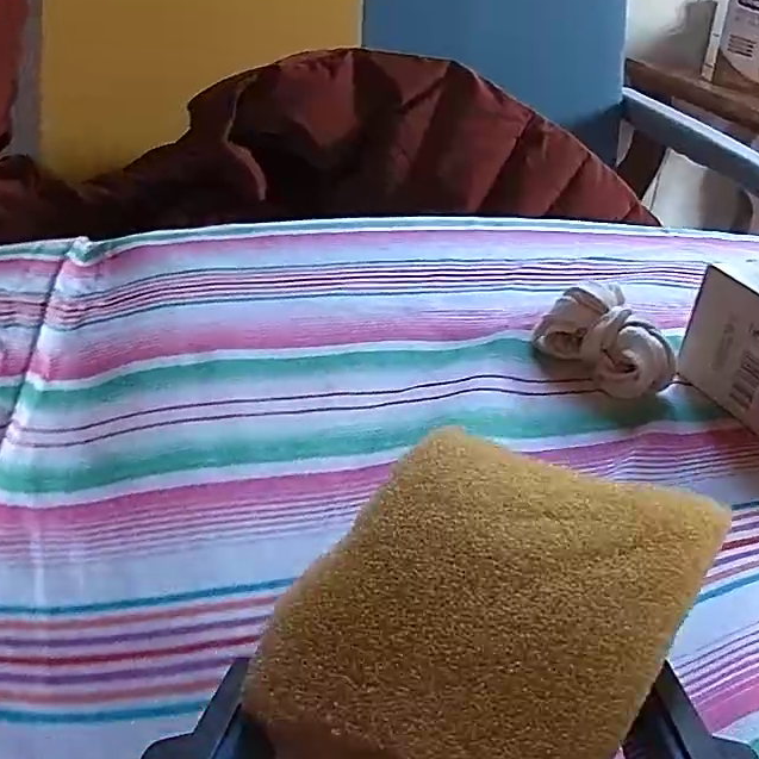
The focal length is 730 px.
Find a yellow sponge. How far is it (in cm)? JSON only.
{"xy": [478, 658], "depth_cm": 9.7}
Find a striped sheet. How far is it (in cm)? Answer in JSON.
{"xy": [85, 503], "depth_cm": 18.7}
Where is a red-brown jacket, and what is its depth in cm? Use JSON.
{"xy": [323, 145], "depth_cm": 48.9}
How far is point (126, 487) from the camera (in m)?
0.193
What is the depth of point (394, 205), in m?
0.512
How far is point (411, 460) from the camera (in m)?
0.122
